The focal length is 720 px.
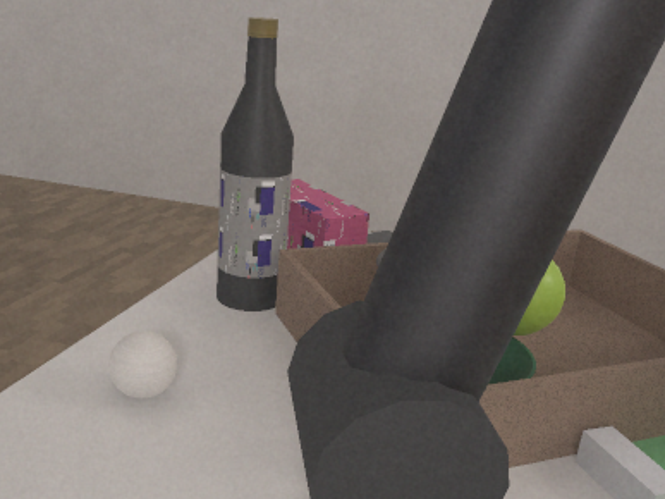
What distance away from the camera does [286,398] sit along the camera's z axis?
0.627 meters

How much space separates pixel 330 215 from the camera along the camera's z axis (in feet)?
2.687

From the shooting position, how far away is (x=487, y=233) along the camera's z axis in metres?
0.295

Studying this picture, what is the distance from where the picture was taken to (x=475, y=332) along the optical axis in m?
0.309

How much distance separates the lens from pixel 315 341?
0.376 metres

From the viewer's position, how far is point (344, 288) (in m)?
0.797

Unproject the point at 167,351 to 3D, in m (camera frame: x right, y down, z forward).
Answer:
(-0.138, 0.086, 0.594)

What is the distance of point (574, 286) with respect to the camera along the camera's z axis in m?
0.919

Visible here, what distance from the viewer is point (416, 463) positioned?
31.2 centimetres

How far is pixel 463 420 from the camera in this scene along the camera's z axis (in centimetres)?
30.7
